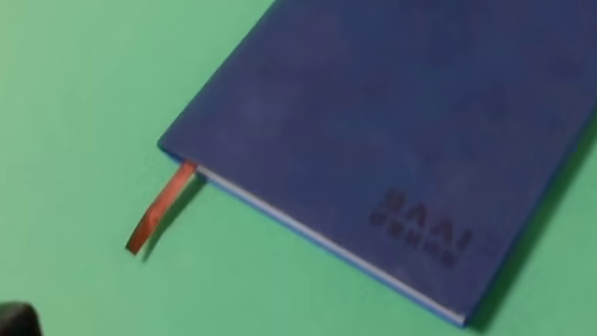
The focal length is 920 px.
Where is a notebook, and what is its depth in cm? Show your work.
Pixel: (428, 67)
Endpoints: (264, 15), (549, 184)
Size in pixels = √((549 - 264)² + (184 - 15)²) = 331 px
Physical size ≈ 15.2 cm
Depth = focal length · physical size / size in pixels = 920 · 15.2 / 331 = 42.2 cm
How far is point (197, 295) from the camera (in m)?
0.37
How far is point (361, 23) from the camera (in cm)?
42.4
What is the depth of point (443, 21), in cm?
42.3
